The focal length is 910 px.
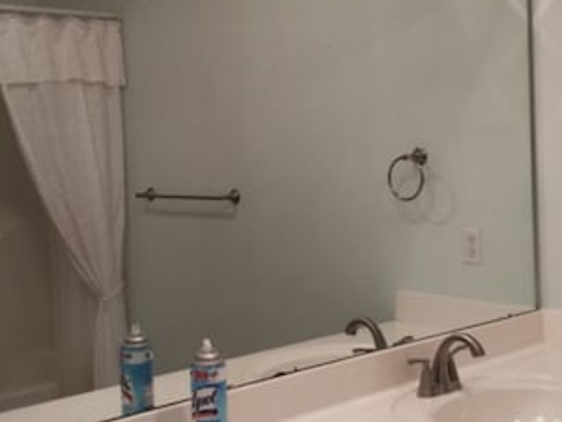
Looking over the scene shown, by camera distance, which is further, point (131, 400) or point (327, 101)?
point (327, 101)

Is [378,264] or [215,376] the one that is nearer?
[215,376]

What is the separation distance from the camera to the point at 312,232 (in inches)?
87.8

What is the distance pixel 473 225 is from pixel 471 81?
1.30ft

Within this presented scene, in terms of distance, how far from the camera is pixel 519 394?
7.27 ft

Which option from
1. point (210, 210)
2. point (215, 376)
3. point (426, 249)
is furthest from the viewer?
point (426, 249)

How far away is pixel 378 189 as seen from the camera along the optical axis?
2.36 m

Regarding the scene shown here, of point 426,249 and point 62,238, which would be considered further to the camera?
point 426,249

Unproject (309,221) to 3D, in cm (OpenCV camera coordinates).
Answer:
(7, 2, 222)

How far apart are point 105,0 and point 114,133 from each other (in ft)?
0.85

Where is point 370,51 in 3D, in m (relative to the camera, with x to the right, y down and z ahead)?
(0.23, -0.41, 2.34)

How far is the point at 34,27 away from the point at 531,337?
163 centimetres

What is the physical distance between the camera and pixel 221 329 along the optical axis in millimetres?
1981

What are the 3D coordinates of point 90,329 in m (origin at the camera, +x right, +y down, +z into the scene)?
(-0.37, 0.23, 1.76)

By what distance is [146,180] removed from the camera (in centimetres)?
186

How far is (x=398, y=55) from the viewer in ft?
7.84

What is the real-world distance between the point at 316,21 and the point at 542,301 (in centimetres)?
106

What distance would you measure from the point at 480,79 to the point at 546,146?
272 millimetres

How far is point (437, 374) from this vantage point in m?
2.14

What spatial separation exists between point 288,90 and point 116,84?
52 centimetres

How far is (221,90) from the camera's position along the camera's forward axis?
2032mm

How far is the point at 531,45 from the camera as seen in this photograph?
2573 millimetres

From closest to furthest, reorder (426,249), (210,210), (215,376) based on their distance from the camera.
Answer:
(215,376) → (210,210) → (426,249)
